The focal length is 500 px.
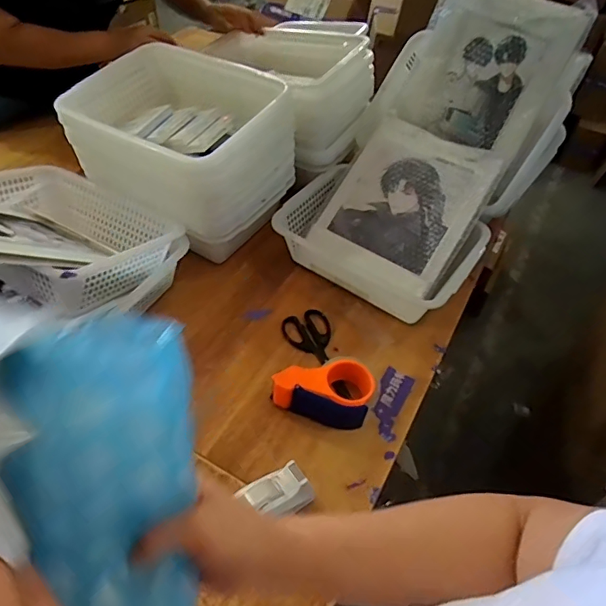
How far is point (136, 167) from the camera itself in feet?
2.764

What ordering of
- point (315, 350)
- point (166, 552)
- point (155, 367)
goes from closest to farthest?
point (155, 367) < point (166, 552) < point (315, 350)

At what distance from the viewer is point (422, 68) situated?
39.11 inches

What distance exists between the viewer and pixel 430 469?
4.979 ft

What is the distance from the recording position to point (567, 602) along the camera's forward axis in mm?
235

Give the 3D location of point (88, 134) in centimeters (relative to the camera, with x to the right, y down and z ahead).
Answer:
(-36.2, -28.4, 84.4)

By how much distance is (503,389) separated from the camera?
5.571ft

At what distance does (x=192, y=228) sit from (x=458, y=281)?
465 millimetres

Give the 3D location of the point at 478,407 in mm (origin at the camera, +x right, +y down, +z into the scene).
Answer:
(589, 350, 1688)

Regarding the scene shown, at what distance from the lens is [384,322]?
2.965 ft

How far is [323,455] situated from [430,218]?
1.565 feet

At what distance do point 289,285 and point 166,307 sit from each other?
0.228 metres

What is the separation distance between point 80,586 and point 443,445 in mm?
1361

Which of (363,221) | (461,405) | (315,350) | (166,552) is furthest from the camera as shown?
(461,405)

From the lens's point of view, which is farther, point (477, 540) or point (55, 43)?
point (55, 43)

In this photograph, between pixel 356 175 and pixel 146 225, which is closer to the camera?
pixel 146 225

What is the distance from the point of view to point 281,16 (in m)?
1.511

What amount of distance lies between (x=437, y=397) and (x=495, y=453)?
24.6 cm

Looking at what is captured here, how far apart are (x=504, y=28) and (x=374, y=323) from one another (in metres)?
0.558

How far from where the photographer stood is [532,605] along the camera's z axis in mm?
242

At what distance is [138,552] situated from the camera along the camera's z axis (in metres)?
0.325

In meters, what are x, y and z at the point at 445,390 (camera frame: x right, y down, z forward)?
(0.483, 0.295, 1.701)
